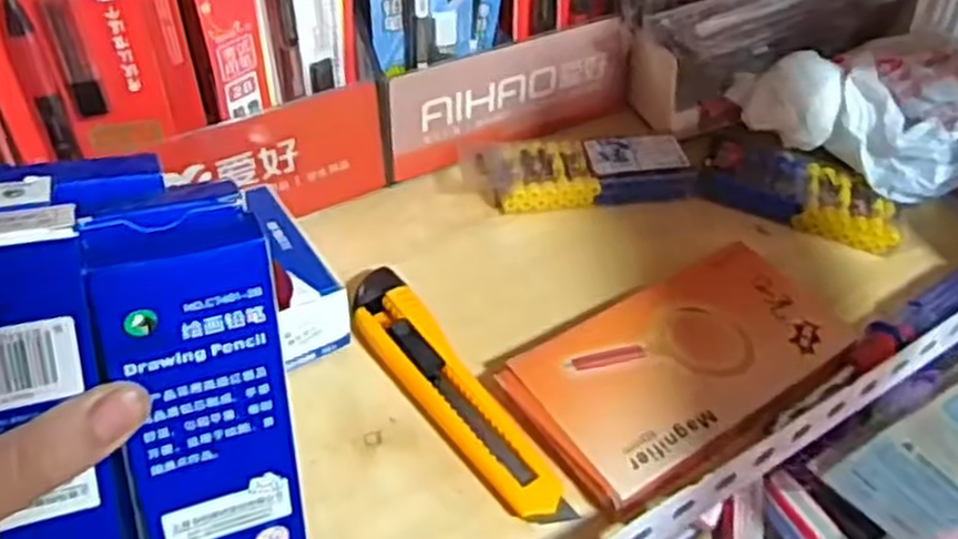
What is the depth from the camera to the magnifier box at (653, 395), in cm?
41.6
